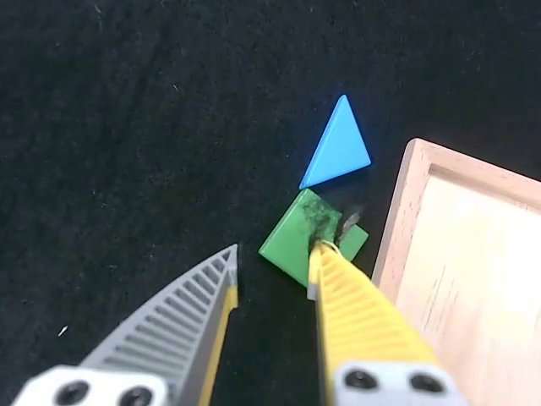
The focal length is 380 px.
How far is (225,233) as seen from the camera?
16.4 cm

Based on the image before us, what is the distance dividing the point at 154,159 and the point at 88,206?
0.107 ft

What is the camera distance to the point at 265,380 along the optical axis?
6.38 inches

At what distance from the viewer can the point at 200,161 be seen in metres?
0.17

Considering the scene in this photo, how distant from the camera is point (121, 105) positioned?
16.3 cm

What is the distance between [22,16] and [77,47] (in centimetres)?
2.6

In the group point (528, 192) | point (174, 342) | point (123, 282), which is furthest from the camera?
point (528, 192)

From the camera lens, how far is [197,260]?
16.1cm

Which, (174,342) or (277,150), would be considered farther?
(277,150)

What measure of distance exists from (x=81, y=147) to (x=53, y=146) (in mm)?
11

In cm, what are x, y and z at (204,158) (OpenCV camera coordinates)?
(-2.4, -1.7, 16.5)

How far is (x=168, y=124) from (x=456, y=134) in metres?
0.13

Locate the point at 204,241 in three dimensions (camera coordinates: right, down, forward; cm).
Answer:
(-2.4, 1.8, 16.2)

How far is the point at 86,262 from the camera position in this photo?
156 mm

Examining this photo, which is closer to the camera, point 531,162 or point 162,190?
point 162,190

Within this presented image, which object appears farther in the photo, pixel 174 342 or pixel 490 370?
pixel 490 370

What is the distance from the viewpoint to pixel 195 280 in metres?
0.11

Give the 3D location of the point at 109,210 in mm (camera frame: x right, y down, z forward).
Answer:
(-62, 5, 159)

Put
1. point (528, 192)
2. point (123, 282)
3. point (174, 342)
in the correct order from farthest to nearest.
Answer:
point (528, 192) → point (123, 282) → point (174, 342)

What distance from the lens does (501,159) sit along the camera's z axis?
0.18 m

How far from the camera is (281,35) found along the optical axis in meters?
0.17

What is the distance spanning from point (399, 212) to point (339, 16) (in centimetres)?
9.3

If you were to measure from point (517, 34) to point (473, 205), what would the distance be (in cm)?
8.9
